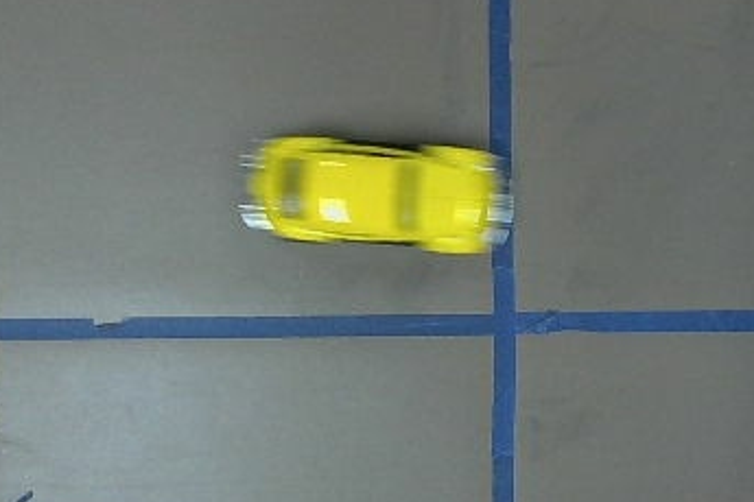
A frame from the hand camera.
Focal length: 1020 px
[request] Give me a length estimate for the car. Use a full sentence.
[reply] The physical length of the car comes to roughly 12.2 centimeters.
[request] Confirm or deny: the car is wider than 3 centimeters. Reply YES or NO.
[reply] YES
